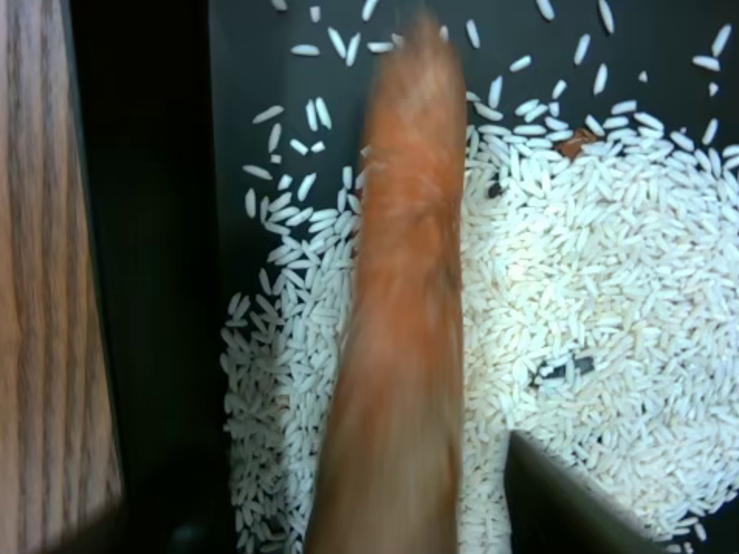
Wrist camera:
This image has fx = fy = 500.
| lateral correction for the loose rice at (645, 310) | 7.5 centimeters to the right |
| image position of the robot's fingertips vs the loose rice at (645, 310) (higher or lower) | lower |
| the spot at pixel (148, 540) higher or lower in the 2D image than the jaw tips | lower |
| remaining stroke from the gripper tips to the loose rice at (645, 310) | 4.5 centimeters |
